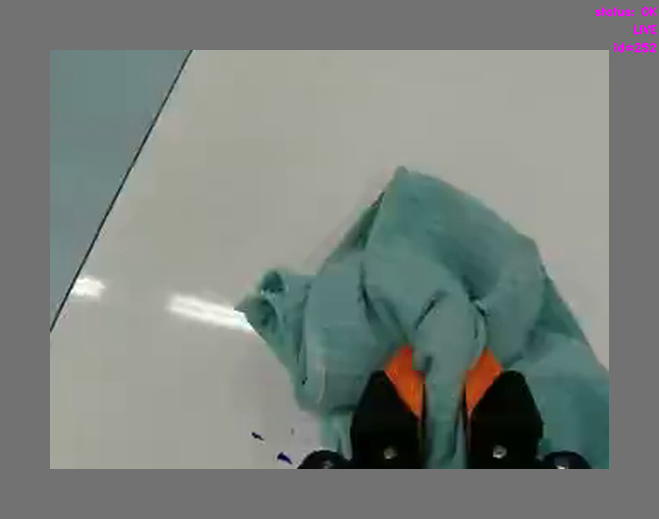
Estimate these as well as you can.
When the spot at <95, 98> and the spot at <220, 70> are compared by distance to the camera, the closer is the spot at <220, 70>.
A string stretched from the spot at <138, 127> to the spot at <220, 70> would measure 44.1 in.
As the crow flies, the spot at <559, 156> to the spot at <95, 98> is 57.8 in.
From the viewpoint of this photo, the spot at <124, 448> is 9.1 in away.
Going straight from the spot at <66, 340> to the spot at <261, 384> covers 4.5 in.
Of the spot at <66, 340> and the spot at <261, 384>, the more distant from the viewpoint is the spot at <66, 340>.
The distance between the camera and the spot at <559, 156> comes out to 9.6 in.
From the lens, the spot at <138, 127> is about 52.6 in away.
